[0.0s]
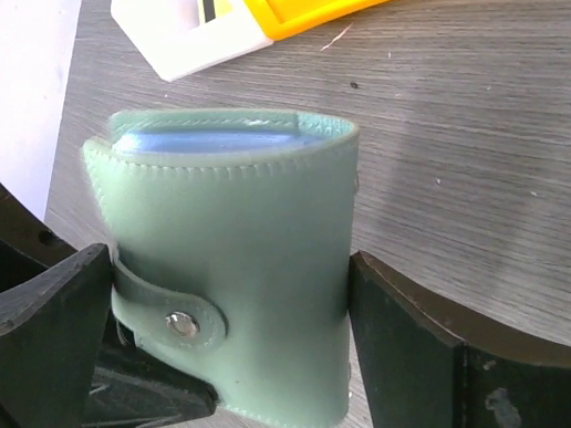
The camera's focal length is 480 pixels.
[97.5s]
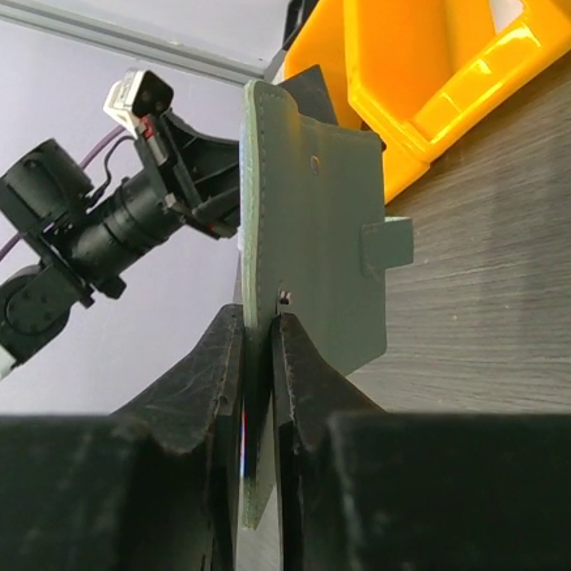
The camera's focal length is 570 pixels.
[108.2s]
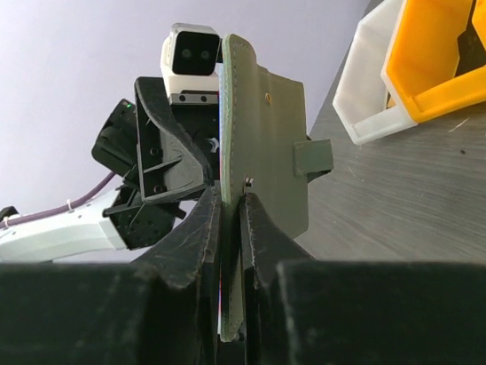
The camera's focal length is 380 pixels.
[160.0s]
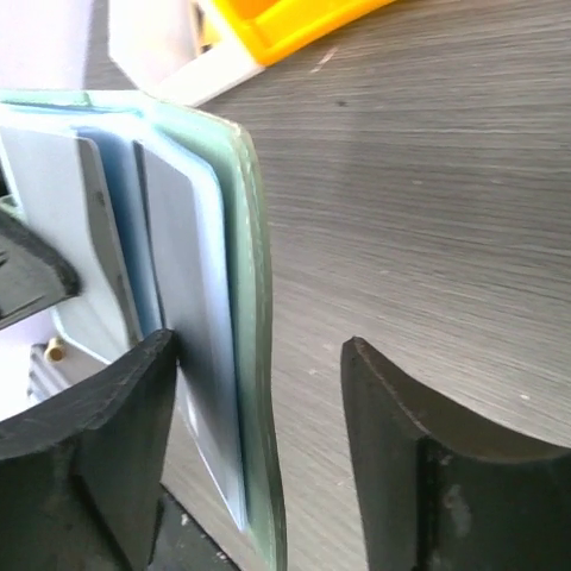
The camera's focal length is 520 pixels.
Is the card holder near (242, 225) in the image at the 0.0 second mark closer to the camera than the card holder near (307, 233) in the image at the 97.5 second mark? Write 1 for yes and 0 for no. 1
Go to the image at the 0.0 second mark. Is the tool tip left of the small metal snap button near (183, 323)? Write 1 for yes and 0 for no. 0
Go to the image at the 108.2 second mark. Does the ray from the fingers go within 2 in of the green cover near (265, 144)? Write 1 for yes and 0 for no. 1
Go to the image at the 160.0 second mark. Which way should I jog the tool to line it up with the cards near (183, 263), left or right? Left
